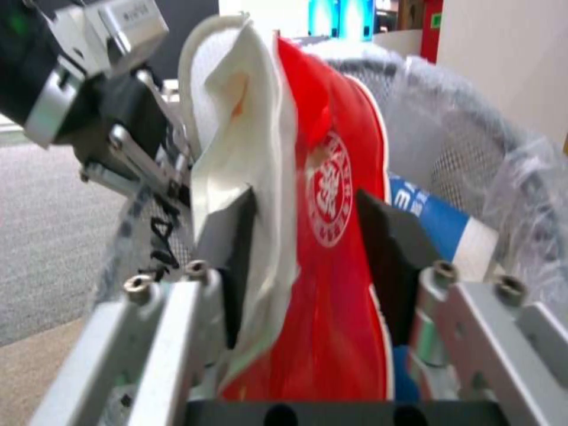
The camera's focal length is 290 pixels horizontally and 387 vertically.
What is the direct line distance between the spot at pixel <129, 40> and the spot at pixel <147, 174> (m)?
About 0.068 m apart.
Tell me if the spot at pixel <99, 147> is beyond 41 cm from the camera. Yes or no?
No.
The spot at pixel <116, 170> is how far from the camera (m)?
About 0.207 m.
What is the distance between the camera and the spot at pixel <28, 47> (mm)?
It's 157 mm away.
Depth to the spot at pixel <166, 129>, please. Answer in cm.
Somewhere near 21.5 cm.
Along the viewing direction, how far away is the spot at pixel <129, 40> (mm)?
Roughly 194 mm.
